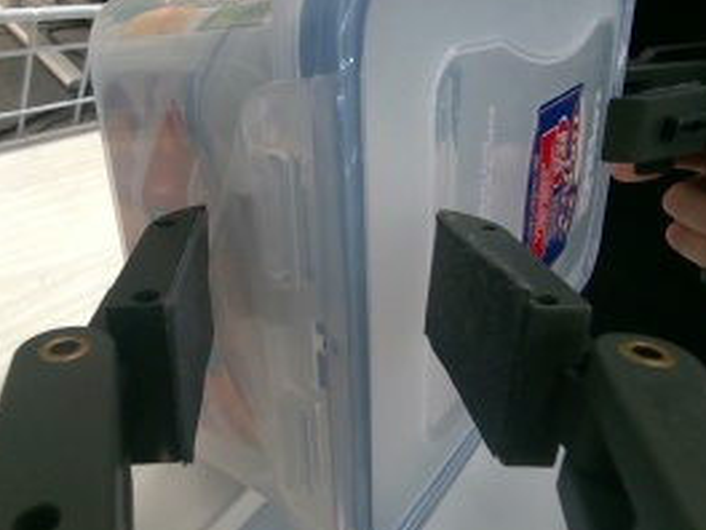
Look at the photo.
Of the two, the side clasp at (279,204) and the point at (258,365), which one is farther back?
the point at (258,365)

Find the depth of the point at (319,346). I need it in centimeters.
11.5 centimeters

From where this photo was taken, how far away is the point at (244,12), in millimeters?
108 millimeters

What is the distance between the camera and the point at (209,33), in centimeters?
11.4 centimeters

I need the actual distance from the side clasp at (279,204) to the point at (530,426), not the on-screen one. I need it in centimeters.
5.7 centimeters

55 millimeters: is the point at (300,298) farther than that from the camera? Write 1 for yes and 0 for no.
1

